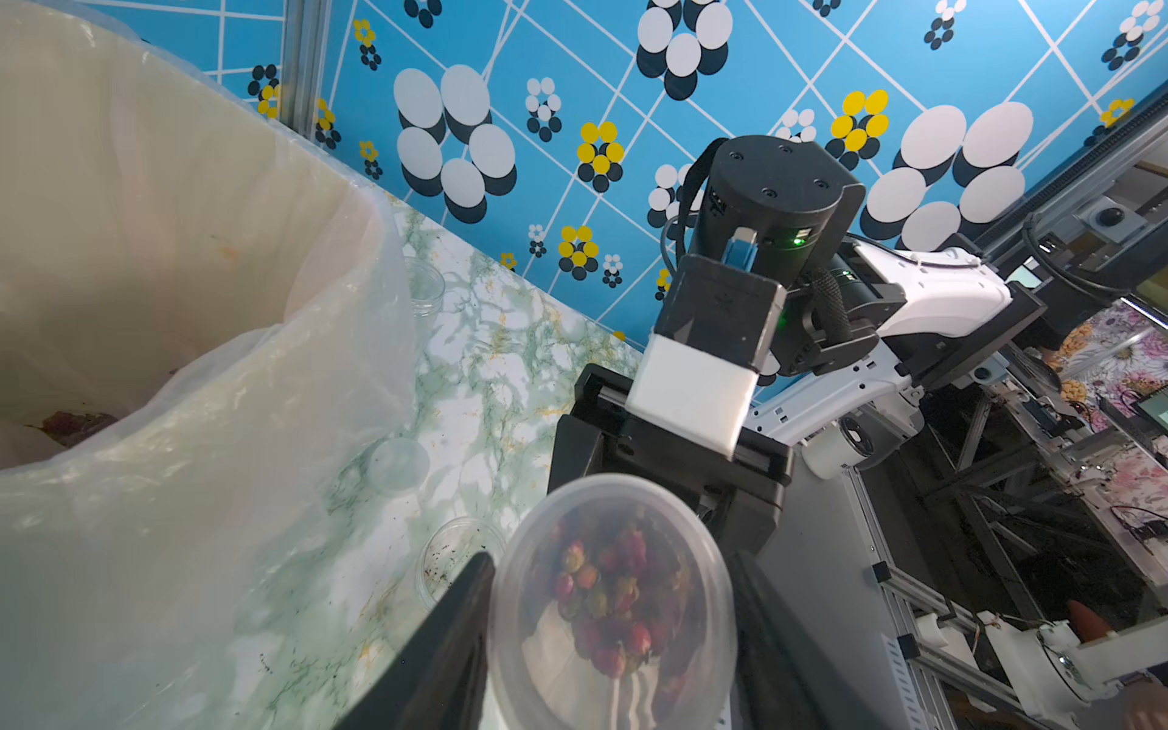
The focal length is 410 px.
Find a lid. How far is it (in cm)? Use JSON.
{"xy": [610, 637], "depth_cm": 8.3}
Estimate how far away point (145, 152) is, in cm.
24.6
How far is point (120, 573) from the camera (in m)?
0.13
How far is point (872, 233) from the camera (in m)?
0.67
